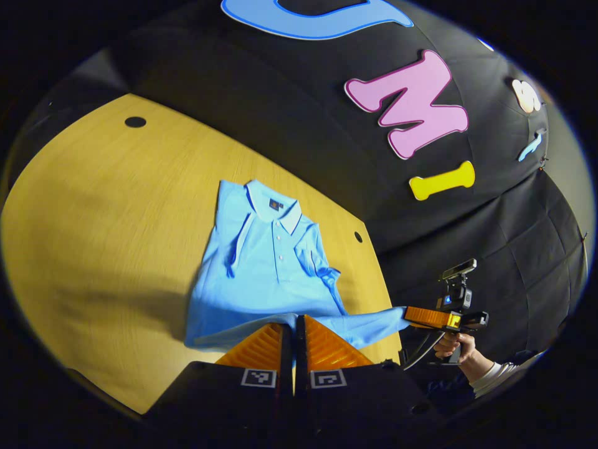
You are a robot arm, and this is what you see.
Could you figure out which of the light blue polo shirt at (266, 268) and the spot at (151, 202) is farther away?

the light blue polo shirt at (266, 268)

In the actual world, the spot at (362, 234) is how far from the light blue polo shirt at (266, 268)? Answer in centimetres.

approximately 58.6 cm

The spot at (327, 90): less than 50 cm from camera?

yes

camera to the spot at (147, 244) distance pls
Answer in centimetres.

approximately 21.3 cm

